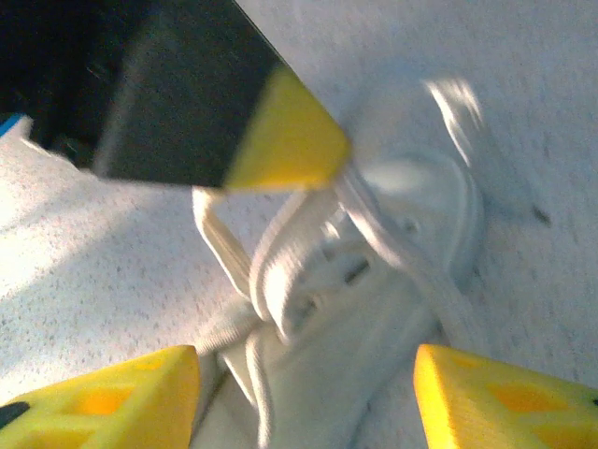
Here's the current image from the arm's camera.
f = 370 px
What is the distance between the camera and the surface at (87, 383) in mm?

72 mm.

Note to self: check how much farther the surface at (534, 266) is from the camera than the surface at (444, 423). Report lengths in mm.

126 mm.

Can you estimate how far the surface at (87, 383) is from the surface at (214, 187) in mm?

52 mm.

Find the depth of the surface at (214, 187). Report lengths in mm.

96 mm.

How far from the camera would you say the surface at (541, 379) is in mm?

70 mm.

